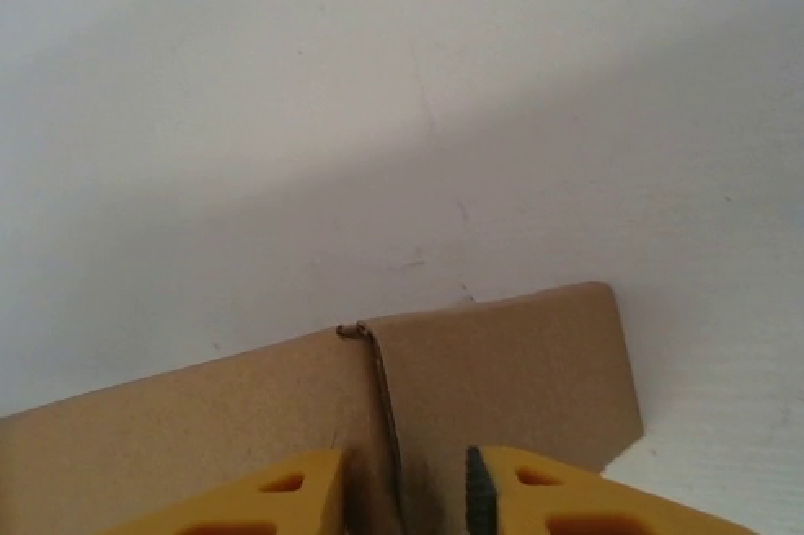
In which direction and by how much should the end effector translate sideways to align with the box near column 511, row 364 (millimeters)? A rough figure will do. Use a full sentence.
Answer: The horizontal offset in the image from the tool tip to the box near column 511, row 364 is 17 millimeters to the right.
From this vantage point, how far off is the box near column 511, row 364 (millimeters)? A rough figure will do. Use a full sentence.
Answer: Along the camera's viewing axis, the box near column 511, row 364 is 118 millimeters out.
